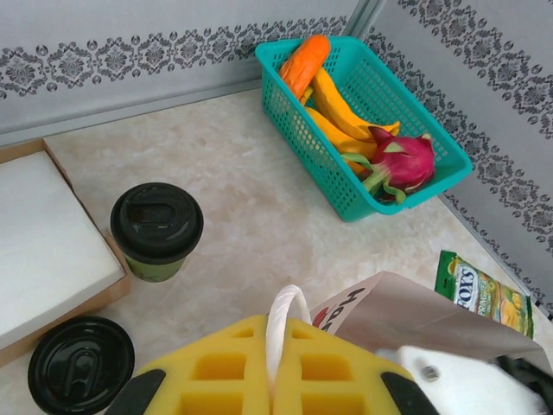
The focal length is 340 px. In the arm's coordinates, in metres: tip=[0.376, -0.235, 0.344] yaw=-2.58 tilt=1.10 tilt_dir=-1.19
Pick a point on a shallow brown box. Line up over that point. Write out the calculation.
Shallow brown box: at (52, 251)
Going straight down, the gripper lands at: (167, 414)
Error right in the image ≈ -0.149 m
Error up in the image ≈ 0.143 m
Image right, in the arm's axes = (cos(yaw), sin(yaw)) = (cos(-2.58), sin(-2.58)) = (-0.846, -0.533)
Image up, in the arm's axes = (-sin(yaw), cos(yaw)) = (0.533, -0.846)
Move = error right * image right + error up * image up = -0.149 * (-0.846, -0.533) + 0.143 * (0.533, -0.846) = (0.202, -0.042) m
Target = tip + move = (0.376, -0.235) + (0.202, -0.042) = (0.578, -0.277) m
Distance to move = sqrt(0.202^2 + (-0.042)^2) = 0.206 m
Lined up before moving (within 0.02 m)? 0.206 >= 0.02, so no
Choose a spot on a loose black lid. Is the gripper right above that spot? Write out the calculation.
Loose black lid: at (80, 365)
Going straight down, the gripper lands at: (167, 414)
Error right in the image ≈ -0.092 m
Error up in the image ≈ 0.038 m
Image right, in the arm's axes = (cos(yaw), sin(yaw)) = (cos(-2.58), sin(-2.58)) = (-0.846, -0.533)
Image up, in the arm's axes = (-sin(yaw), cos(yaw)) = (0.533, -0.846)
Move = error right * image right + error up * image up = -0.092 * (-0.846, -0.533) + 0.038 * (0.533, -0.846) = (0.098, 0.017) m
Target = tip + move = (0.376, -0.235) + (0.098, 0.017) = (0.474, -0.218) m
Distance to move = sqrt(0.098^2 + 0.017^2) = 0.099 m
Lined up (within 0.02 m)? 0.099 >= 0.02, so no
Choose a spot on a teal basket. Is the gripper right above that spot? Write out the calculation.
Teal basket: at (330, 161)
Going straight down, the gripper lands at: (167, 414)
Error right in the image ≈ 0.166 m
Error up in the image ≈ 0.314 m
Image right, in the arm's axes = (cos(yaw), sin(yaw)) = (cos(-2.58), sin(-2.58)) = (-0.846, -0.533)
Image up, in the arm's axes = (-sin(yaw), cos(yaw)) = (0.533, -0.846)
Move = error right * image right + error up * image up = 0.166 * (-0.846, -0.533) + 0.314 * (0.533, -0.846) = (0.027, -0.354) m
Target = tip + move = (0.376, -0.235) + (0.027, -0.354) = (0.403, -0.589) m
Distance to move = sqrt(0.027^2 + (-0.354)^2) = 0.355 m
Lined up (within 0.02 m)? 0.355 >= 0.02, so no
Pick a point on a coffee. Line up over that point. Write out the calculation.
Coffee: at (156, 231)
Going straight down, the gripper lands at: (167, 414)
Error right in the image ≈ -0.045 m
Error up in the image ≈ 0.141 m
Image right, in the arm's axes = (cos(yaw), sin(yaw)) = (cos(-2.58), sin(-2.58)) = (-0.846, -0.533)
Image up, in the arm's axes = (-sin(yaw), cos(yaw)) = (0.533, -0.846)
Move = error right * image right + error up * image up = -0.045 * (-0.846, -0.533) + 0.141 * (0.533, -0.846) = (0.113, -0.095) m
Target = tip + move = (0.376, -0.235) + (0.113, -0.095) = (0.489, -0.330) m
Distance to move = sqrt(0.113^2 + (-0.095)^2) = 0.148 m
Lined up before moving (within 0.02 m)? 0.148 >= 0.02, so no
